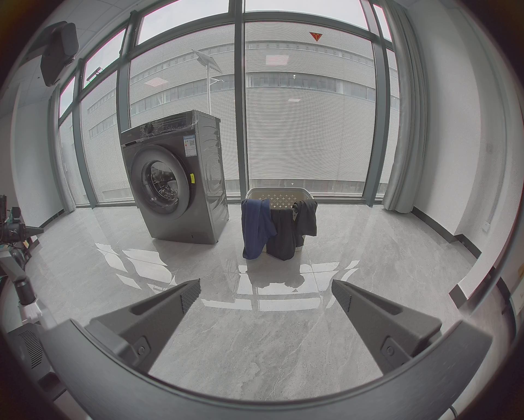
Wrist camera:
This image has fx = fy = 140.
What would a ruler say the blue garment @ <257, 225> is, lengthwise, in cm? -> About 29.6 centimetres.
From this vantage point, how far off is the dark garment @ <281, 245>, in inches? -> About 30.5 inches.
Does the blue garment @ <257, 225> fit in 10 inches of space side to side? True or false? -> True.
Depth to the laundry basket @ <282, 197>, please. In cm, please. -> About 97.2 centimetres.
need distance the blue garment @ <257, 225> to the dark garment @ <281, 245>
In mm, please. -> About 189 millimetres.
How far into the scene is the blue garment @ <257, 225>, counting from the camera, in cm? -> About 71.0 centimetres.
